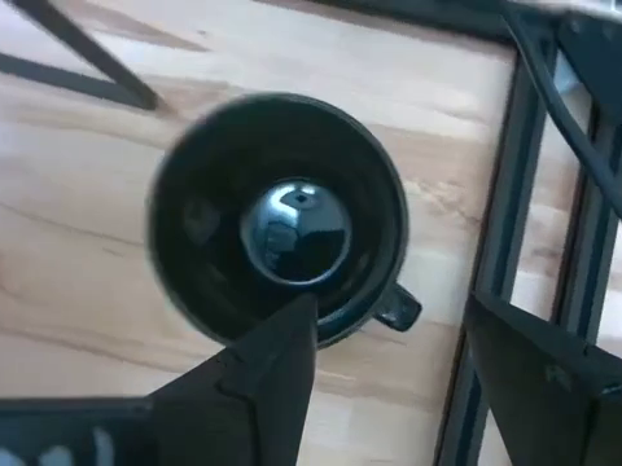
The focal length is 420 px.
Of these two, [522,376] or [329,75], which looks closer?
[522,376]

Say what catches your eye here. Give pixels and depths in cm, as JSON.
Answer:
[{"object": "dark frame rail", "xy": [506, 246], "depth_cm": 24.3}]

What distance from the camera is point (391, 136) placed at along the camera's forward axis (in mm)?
266

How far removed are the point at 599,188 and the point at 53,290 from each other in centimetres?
34.3

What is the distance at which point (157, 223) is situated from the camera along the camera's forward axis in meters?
0.186

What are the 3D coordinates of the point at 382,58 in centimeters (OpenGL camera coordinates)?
(4.7, 11.3, -27.0)

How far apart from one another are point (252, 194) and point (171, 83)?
92 millimetres

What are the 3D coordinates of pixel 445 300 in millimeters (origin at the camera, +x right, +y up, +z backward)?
(85, -43, -258)

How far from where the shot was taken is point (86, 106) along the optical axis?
0.281 metres

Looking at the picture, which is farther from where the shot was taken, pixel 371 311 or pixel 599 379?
pixel 371 311

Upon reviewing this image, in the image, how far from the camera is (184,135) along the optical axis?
18.5cm

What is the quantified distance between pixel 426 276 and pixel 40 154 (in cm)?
25.6

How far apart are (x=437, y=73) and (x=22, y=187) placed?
27.3 cm

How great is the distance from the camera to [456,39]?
10.53 inches

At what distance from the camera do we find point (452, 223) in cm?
26.0

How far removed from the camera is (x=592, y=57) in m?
0.238

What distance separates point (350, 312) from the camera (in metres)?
0.188
